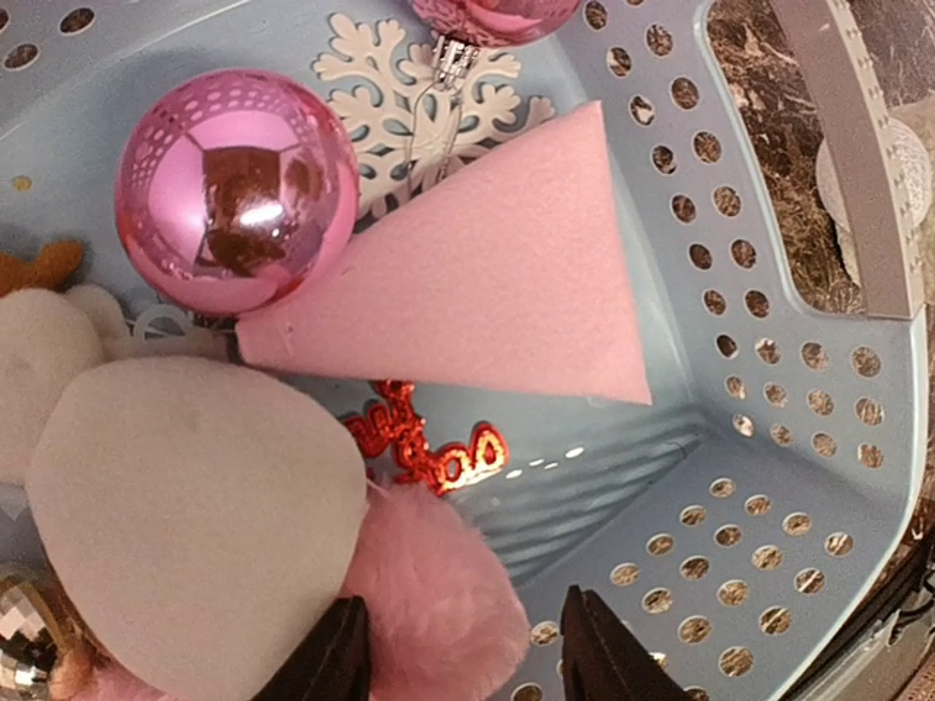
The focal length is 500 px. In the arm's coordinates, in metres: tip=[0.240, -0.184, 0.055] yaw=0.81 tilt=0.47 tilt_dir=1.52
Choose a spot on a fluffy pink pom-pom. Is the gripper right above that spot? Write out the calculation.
Fluffy pink pom-pom: at (449, 624)
Where the gripper would land: (410, 533)
Error right in the image: about -0.006 m, after correcting for the viewing angle (in raw pixels, the point is right of the landing spot)
Error up in the image: about 0.007 m, after correcting for the viewing angle (in raw pixels, the point is below the landing spot)
Image right, in the arm's axes = (cos(yaw), sin(yaw)) = (cos(0.81), sin(0.81)) = (0.689, 0.724)
Image up, in the arm's axes = (-sin(yaw), cos(yaw)) = (-0.724, 0.689)
Move = error right * image right + error up * image up = -0.006 * (0.689, 0.724) + 0.007 * (-0.724, 0.689) = (-0.009, 0.000) m
Goal = tip + move = (0.240, -0.184) + (-0.009, 0.000) = (0.231, -0.184) m
Distance to move = sqrt((-0.009)^2 + 0.000^2) = 0.009 m
Lined up (within 0.02 m)? 0.009 < 0.02, so yes
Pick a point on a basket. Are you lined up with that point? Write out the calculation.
Basket: at (735, 511)
Where the gripper would land: (410, 533)
Error right in the image: about 0.087 m
Error up in the image: about 0.001 m
Image right, in the arm's axes = (cos(yaw), sin(yaw)) = (cos(0.81), sin(0.81)) = (0.689, 0.724)
Image up, in the arm's axes = (-sin(yaw), cos(yaw)) = (-0.724, 0.689)
Move = error right * image right + error up * image up = 0.087 * (0.689, 0.724) + 0.001 * (-0.724, 0.689) = (0.059, 0.064) m
Goal = tip + move = (0.240, -0.184) + (0.059, 0.064) = (0.299, -0.120) m
Distance to move = sqrt(0.059^2 + 0.064^2) = 0.087 m
Lined up (within 0.02 m)? 0.087 >= 0.02, so no
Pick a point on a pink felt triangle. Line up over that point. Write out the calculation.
Pink felt triangle: at (491, 284)
Where the gripper would land: (410, 533)
Error right in the image: about 0.019 m
Error up in the image: about 0.067 m
Image right, in the arm's axes = (cos(yaw), sin(yaw)) = (cos(0.81), sin(0.81)) = (0.689, 0.724)
Image up, in the arm's axes = (-sin(yaw), cos(yaw)) = (-0.724, 0.689)
Move = error right * image right + error up * image up = 0.019 * (0.689, 0.724) + 0.067 * (-0.724, 0.689) = (-0.035, 0.060) m
Goal = tip + move = (0.240, -0.184) + (-0.035, 0.060) = (0.205, -0.124) m
Distance to move = sqrt((-0.035)^2 + 0.060^2) = 0.069 m
Lined up before moving (within 0.02 m)? 0.069 >= 0.02, so no
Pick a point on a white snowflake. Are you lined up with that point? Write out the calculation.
White snowflake: at (374, 110)
Where the gripper would land: (410, 533)
Error right in the image: about -0.006 m
Error up in the image: about 0.111 m
Image right, in the arm's axes = (cos(yaw), sin(yaw)) = (cos(0.81), sin(0.81)) = (0.689, 0.724)
Image up, in the arm's axes = (-sin(yaw), cos(yaw)) = (-0.724, 0.689)
Move = error right * image right + error up * image up = -0.006 * (0.689, 0.724) + 0.111 * (-0.724, 0.689) = (-0.084, 0.072) m
Goal = tip + move = (0.240, -0.184) + (-0.084, 0.072) = (0.156, -0.112) m
Distance to move = sqrt((-0.084)^2 + 0.072^2) = 0.111 m
Lined up (within 0.02 m)? 0.111 >= 0.02, so no
